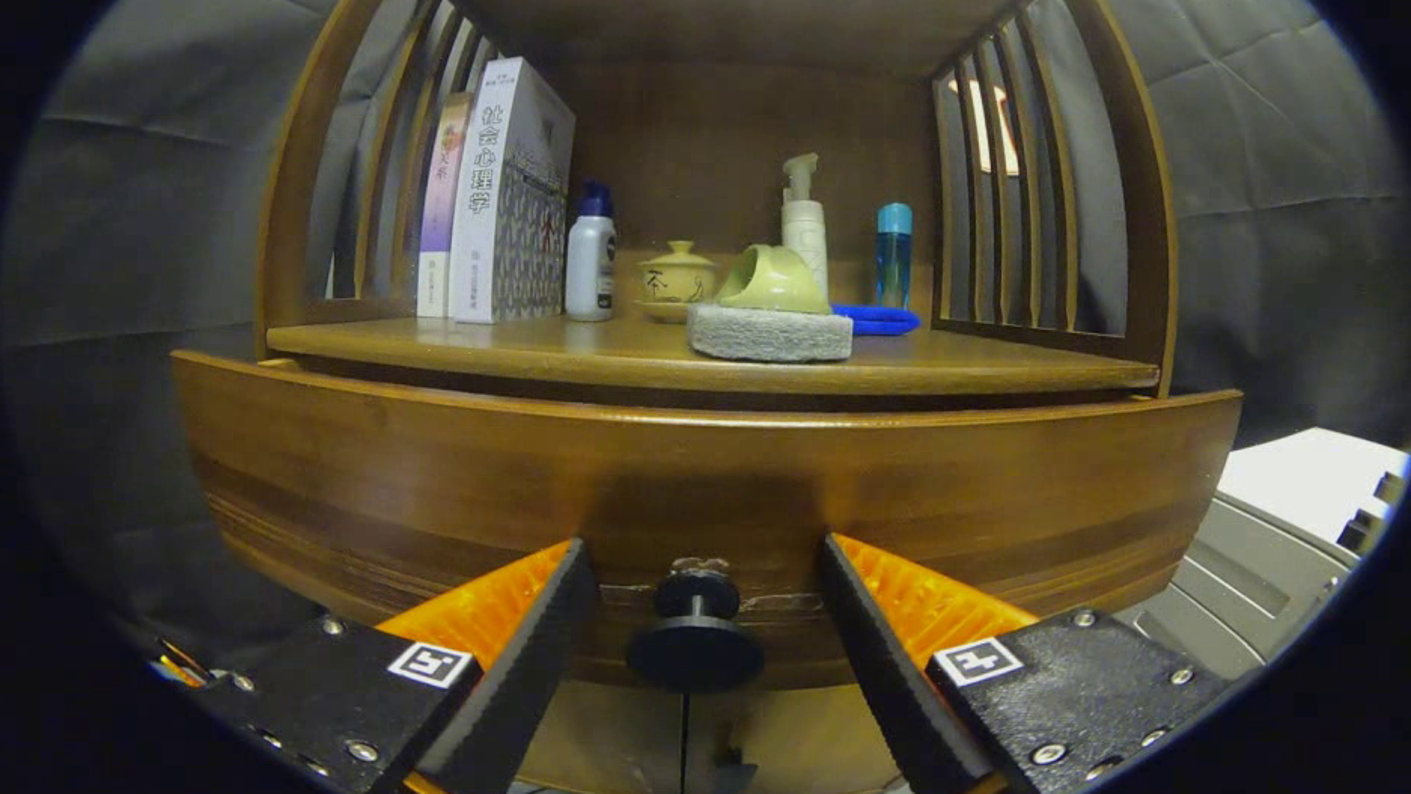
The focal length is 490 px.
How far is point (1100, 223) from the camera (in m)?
0.250
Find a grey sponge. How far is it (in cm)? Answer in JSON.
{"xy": [734, 332], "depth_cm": 21.2}
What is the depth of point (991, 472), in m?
0.142
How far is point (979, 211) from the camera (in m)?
0.420
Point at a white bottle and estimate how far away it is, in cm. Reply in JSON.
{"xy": [594, 234], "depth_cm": 40.1}
